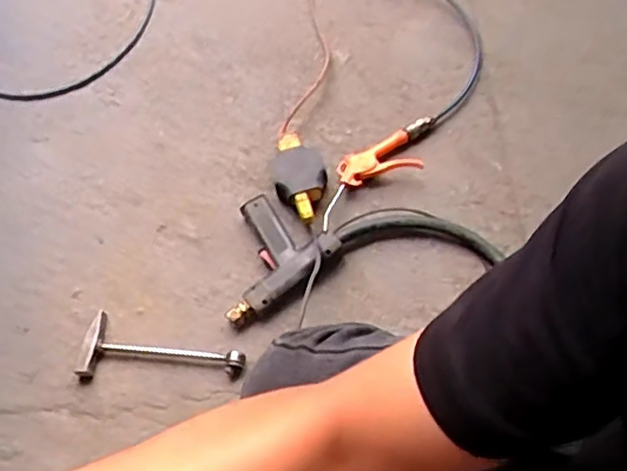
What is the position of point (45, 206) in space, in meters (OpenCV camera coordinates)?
(-0.448, -0.048, 1.094)

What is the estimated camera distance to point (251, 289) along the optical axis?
0.974m

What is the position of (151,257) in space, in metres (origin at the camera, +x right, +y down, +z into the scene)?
(-0.259, 0.035, 1.047)

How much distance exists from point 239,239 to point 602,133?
61.3cm

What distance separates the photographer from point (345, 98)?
113.7 cm

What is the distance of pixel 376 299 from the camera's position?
3.158 feet

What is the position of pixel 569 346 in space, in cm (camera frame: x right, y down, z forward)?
(10.2, 4.5, 26.2)

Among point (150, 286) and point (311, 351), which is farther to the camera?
point (150, 286)

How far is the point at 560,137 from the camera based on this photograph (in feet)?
3.515

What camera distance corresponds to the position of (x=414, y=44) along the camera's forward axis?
1.175 meters

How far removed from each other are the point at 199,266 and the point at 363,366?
2.337ft

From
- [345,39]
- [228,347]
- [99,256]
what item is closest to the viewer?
[228,347]

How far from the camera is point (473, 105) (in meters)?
1.115

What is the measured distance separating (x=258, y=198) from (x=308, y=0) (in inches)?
17.01

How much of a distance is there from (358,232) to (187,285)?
0.911ft

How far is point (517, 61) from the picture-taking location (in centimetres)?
112.6

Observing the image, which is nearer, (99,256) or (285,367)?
(285,367)

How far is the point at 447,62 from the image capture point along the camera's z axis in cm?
113.9

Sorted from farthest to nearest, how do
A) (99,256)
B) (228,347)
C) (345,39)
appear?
(345,39), (99,256), (228,347)

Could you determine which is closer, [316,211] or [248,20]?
[316,211]

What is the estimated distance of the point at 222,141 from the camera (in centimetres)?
112.1

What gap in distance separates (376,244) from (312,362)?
0.585m

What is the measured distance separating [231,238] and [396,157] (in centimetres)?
29.6
